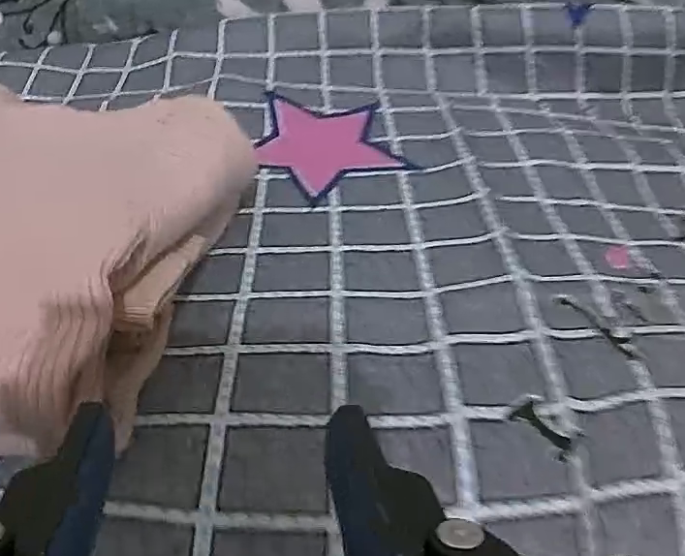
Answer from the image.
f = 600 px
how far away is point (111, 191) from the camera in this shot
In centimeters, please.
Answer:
23.9 cm.
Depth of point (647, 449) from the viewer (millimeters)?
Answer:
203 mm.
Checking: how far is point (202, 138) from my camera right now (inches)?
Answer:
11.2 in.
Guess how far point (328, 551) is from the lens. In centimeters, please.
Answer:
17.7 cm.
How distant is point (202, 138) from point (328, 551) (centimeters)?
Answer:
20.1 cm.
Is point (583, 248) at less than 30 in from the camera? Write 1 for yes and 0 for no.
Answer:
1
